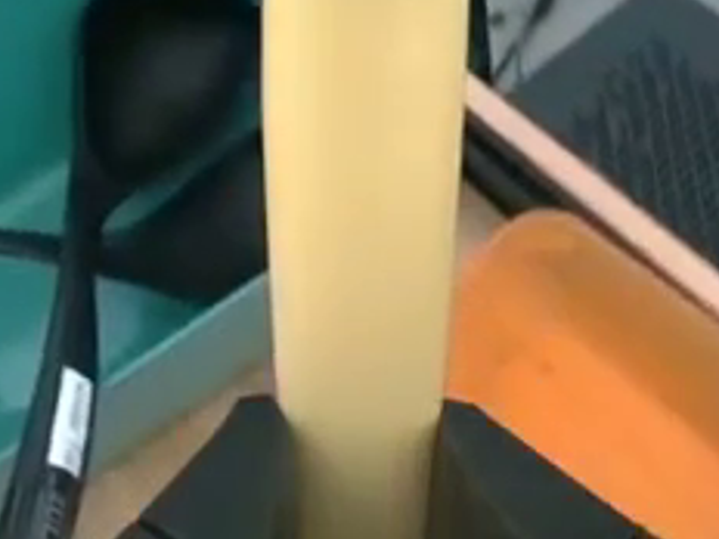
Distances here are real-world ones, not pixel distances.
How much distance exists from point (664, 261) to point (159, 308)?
0.690ft

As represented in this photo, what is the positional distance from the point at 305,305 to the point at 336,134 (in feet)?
0.059

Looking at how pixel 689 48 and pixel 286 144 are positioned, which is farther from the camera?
pixel 689 48

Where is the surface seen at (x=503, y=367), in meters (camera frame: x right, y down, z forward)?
(0.055, 0.038, 0.399)

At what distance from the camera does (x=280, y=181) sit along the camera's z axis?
0.325 ft

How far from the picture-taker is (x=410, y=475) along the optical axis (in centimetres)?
10.7

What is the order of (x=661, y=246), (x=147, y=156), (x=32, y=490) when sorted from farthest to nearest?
(x=147, y=156), (x=661, y=246), (x=32, y=490)

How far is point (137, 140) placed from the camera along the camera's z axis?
438 millimetres

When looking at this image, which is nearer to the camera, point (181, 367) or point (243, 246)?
point (181, 367)

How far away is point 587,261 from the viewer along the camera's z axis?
0.359m

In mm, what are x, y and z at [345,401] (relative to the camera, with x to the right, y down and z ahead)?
(-2, 14, 104)

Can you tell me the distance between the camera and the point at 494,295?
378mm

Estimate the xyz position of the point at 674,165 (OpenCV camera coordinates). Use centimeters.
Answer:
(18.7, -6.2, 61.8)

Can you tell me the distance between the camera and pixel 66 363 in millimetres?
329

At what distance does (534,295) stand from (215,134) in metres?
0.163

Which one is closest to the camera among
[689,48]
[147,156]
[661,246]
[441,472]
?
[441,472]

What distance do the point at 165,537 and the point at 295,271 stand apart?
0.036 metres

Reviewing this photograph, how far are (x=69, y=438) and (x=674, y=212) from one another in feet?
1.353

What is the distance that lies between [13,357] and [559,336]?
236 mm

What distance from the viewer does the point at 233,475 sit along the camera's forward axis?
0.273 ft

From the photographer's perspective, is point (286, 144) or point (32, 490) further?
point (32, 490)

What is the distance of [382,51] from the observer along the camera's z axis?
9.3cm

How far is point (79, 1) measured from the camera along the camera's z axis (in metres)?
0.436
